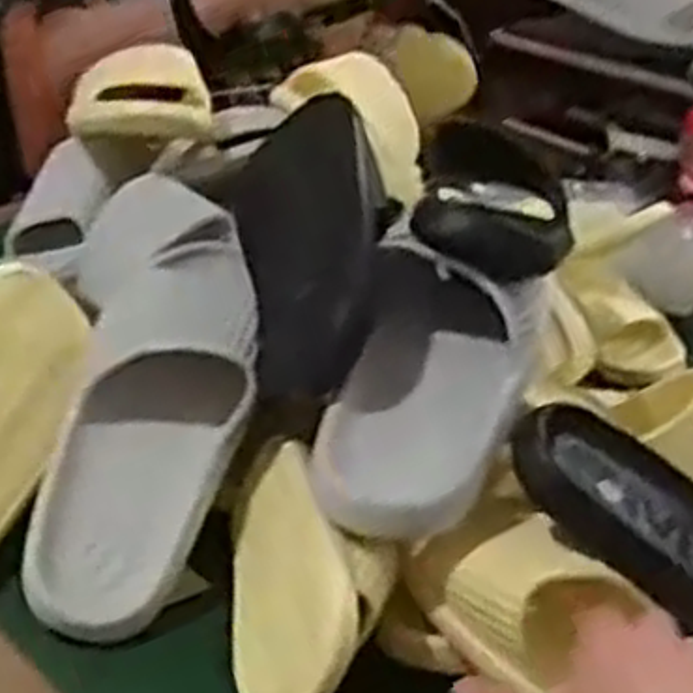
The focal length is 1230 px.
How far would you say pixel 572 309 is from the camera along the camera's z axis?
0.958 m

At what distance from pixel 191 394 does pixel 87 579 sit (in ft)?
0.437

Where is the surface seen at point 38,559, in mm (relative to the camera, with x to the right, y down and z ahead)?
(-181, 125, 707)

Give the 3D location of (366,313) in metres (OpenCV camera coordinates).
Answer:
(0.010, -0.018, 0.693)

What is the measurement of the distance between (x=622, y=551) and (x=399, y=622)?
127 mm

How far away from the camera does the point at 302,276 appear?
735 mm

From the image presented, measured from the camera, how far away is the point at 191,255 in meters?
0.847

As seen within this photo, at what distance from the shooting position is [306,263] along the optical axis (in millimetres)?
740

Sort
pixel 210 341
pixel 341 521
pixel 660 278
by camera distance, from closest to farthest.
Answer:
pixel 341 521 → pixel 210 341 → pixel 660 278

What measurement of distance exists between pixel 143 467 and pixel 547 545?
0.245 meters

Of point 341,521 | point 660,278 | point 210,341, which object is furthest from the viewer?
point 660,278

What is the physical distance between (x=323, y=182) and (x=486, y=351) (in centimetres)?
14.4

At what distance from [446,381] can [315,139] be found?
0.200 meters

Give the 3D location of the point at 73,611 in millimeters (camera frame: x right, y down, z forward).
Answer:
(-157, 153, 692)

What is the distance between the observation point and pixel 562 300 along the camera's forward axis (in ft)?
3.088

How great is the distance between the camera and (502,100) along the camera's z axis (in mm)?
1796

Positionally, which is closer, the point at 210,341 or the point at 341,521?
the point at 341,521

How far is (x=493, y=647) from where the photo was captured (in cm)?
64.0

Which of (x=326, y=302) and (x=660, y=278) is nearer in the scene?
(x=326, y=302)

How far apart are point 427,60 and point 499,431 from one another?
75.8 cm

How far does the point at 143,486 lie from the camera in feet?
2.417

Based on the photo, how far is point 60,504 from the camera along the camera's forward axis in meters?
0.727

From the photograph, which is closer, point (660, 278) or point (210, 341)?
point (210, 341)
